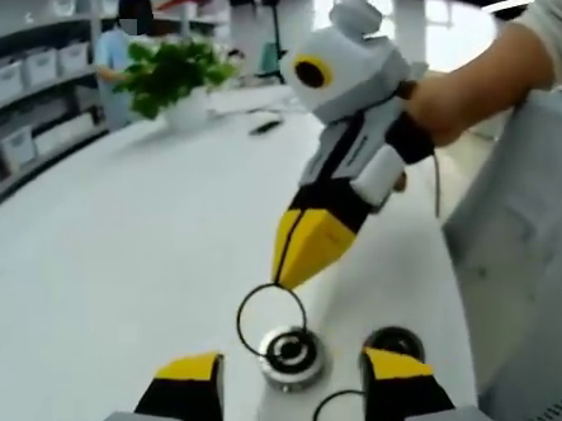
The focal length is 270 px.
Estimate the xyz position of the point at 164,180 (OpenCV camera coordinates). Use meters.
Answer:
(-0.205, -0.055, 0.444)

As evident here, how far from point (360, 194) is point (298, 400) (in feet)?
0.417

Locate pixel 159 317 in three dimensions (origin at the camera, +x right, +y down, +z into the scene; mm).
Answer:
(-102, 87, 194)

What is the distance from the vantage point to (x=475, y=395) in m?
0.110

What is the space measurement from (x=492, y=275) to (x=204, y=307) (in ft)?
0.850

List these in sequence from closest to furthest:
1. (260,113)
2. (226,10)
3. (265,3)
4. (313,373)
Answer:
(313,373) < (260,113) < (265,3) < (226,10)

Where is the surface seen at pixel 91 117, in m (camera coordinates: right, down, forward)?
(-1.826, -0.935, 2.035)

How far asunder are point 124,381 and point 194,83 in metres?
0.718

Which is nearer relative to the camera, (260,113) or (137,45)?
(137,45)

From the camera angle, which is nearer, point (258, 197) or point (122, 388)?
point (122, 388)

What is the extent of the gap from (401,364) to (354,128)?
0.150 m

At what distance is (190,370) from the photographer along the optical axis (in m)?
0.085

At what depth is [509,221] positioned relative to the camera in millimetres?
189

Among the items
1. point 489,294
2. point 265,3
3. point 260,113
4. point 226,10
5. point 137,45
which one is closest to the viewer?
point 489,294

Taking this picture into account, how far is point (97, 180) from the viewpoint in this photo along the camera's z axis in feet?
1.675

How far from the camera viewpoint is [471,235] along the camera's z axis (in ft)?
0.771

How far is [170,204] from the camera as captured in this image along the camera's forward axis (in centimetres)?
36.3

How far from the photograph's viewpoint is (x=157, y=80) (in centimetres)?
62.2

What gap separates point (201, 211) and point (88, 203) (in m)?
0.268

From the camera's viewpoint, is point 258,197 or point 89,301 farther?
point 258,197

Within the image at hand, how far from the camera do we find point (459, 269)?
0.769 feet

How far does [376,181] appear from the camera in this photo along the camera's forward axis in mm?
135

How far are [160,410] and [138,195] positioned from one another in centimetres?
40.3
